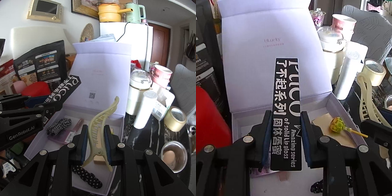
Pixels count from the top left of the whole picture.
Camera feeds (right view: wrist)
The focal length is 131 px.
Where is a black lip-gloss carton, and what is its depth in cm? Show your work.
Pixel: (287, 106)
Edge pixels: (272, 114), (300, 114)
Apparent size = 300 - 272 = 28 px
Actual size: about 2.5 cm
Depth = focal length * actual size / apparent size = 131 * 2.5 / 28 = 11.7 cm
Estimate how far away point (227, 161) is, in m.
0.063
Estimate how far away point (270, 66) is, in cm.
26.1
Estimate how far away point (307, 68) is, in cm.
27.3
